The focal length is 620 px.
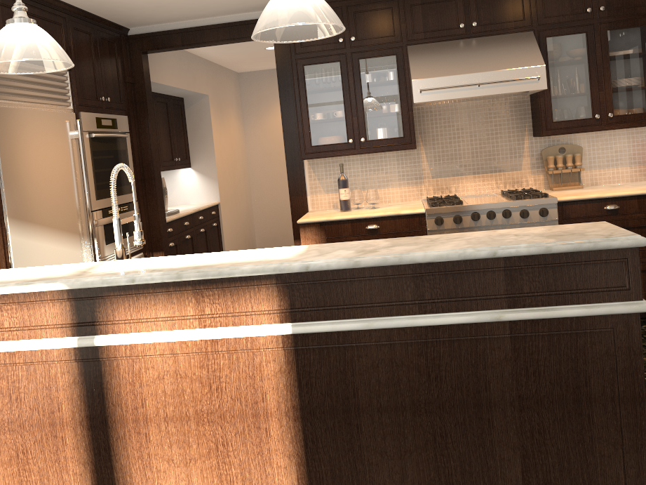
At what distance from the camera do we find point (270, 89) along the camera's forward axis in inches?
337

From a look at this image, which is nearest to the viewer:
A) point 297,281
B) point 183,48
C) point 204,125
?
point 297,281

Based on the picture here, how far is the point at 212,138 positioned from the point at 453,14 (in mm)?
3565

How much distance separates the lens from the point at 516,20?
4462 millimetres

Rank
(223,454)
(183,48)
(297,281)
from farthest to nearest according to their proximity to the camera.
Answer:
1. (183,48)
2. (223,454)
3. (297,281)

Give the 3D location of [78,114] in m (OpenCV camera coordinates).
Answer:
(-1.71, -0.90, 4.27)

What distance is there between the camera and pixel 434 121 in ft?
16.2

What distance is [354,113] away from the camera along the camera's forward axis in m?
4.72

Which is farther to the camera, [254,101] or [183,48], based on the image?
[254,101]

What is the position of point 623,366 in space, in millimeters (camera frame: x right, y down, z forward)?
(848, 347, 1794)

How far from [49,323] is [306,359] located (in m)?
0.82

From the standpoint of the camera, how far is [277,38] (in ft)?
7.02

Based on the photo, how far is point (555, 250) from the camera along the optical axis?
5.73ft

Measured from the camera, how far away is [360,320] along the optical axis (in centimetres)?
186

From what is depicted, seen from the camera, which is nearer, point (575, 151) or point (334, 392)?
point (334, 392)

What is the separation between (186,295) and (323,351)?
448 millimetres

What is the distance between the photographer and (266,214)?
886cm

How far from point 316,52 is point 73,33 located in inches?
69.6

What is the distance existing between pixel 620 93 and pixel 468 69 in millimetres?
1169

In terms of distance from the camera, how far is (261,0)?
4.59m

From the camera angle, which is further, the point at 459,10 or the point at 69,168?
the point at 459,10

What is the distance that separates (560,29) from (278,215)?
203 inches

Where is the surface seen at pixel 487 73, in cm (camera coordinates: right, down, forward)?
(116, -119, 427)
